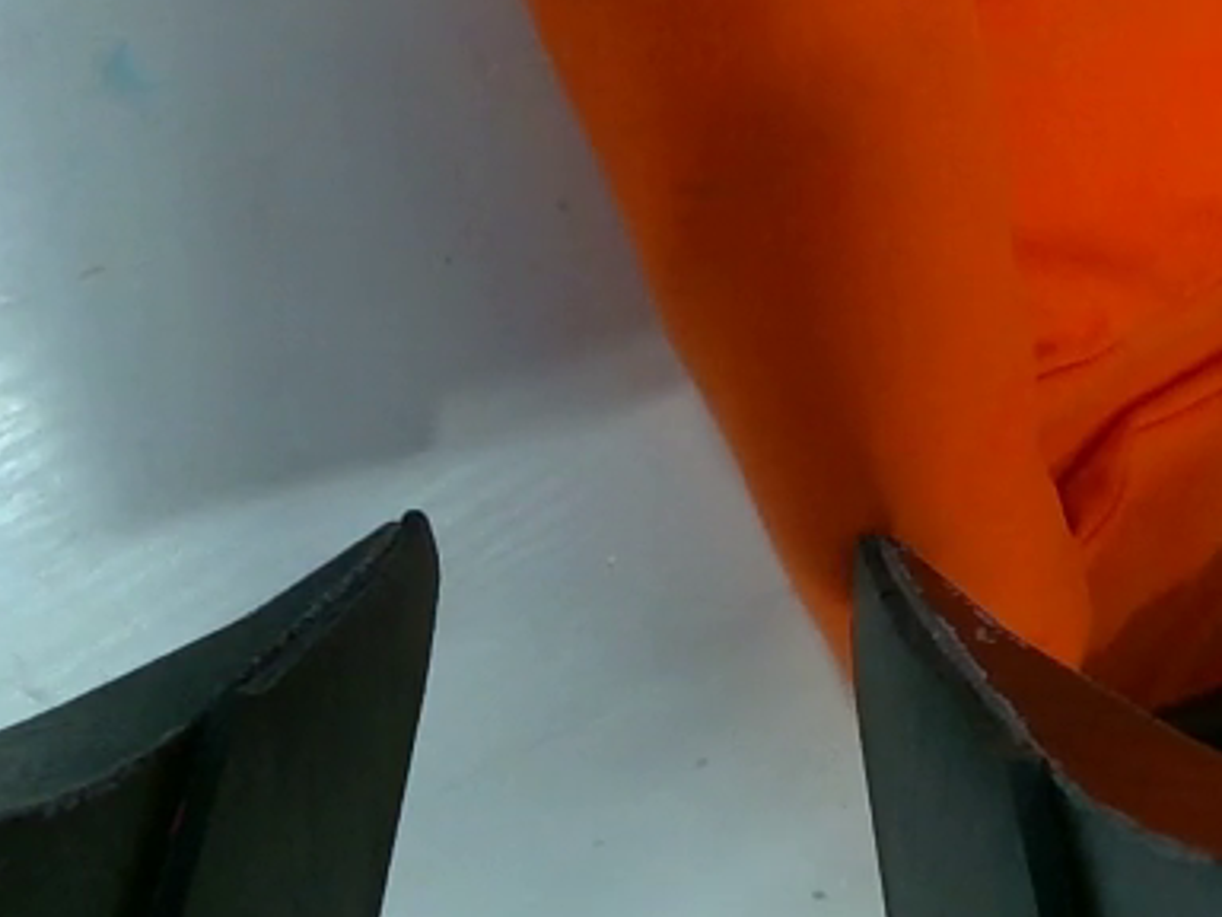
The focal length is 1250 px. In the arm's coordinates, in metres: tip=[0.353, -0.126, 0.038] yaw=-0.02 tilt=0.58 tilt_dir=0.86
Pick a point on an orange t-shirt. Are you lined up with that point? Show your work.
Orange t-shirt: pixel (1144, 90)
Going straight down, the gripper lands at: (568, 452)
Gap right in the image: about 0.078 m
Gap up in the image: about 0.047 m
Image right, in the arm's axes = (cos(yaw), sin(yaw)) = (cos(-0.02), sin(-0.02)) = (1.000, -0.020)
Image up, in the arm's axes = (-sin(yaw), cos(yaw)) = (0.020, 1.000)
Move = gap right * image right + gap up * image up = 0.078 * (1.000, -0.020) + 0.047 * (0.020, 1.000) = (0.079, 0.045) m
New position = tip + move = (0.353, -0.126) + (0.079, 0.045) = (0.432, -0.081) m
Length of the move = sqrt(0.079^2 + 0.045^2) = 0.091 m
Lined up (within 0.02 m)? 0.091 >= 0.02, so no
